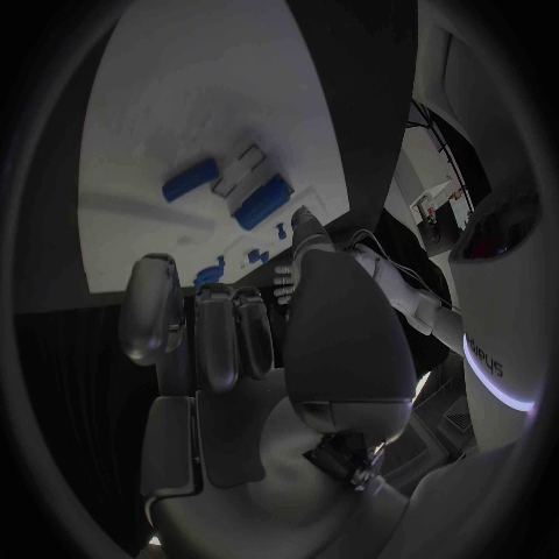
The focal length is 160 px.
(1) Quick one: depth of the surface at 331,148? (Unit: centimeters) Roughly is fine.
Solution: 15 cm
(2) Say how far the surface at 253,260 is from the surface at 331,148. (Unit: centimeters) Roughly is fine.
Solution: 22 cm
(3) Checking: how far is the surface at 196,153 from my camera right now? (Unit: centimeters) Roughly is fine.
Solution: 10 cm
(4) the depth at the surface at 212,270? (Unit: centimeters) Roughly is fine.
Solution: 31 cm
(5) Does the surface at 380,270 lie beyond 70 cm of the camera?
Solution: No
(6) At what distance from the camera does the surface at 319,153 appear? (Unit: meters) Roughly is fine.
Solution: 0.15 m
